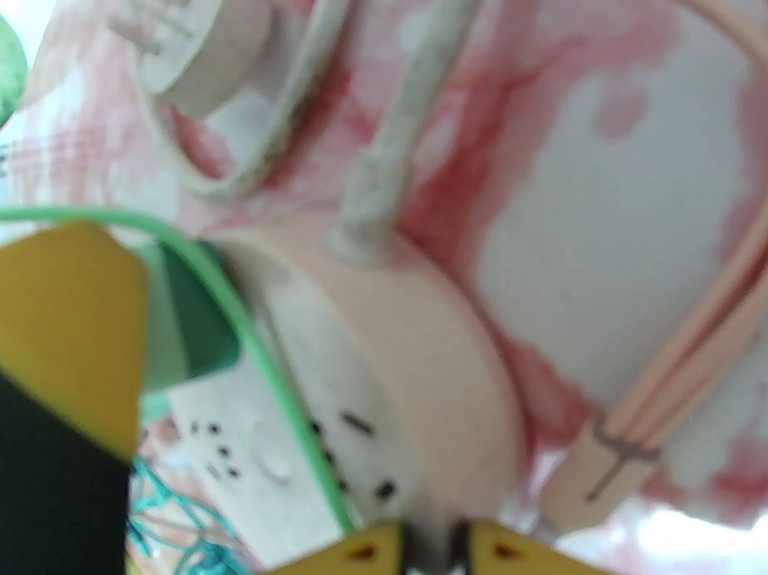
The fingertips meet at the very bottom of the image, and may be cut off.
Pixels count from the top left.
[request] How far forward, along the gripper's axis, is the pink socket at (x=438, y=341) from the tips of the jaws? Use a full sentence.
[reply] The axial distance from the jaws to the pink socket at (x=438, y=341) is 24 mm.
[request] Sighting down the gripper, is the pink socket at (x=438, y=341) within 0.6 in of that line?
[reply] No
